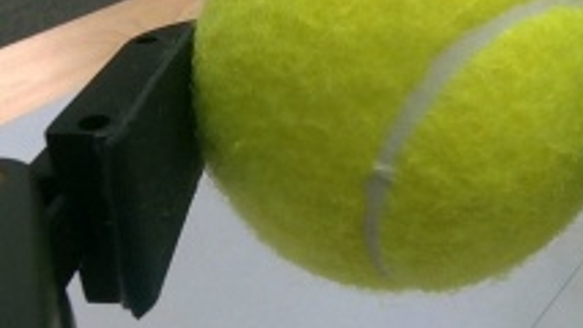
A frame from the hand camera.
Tell me which of point (291, 58) and point (573, 326) sits nearer to the lens. point (291, 58)
What's the distance between point (291, 58) and point (573, 326)? A rough figure will do. 27 cm
Which is nearer to the camera, would you say: point (480, 58) or point (214, 321)? point (480, 58)
What is the depth value of point (203, 236)? A rough figure will do. 33 cm
Figure out whether point (165, 184) or point (559, 282) is nearer the camera. point (165, 184)
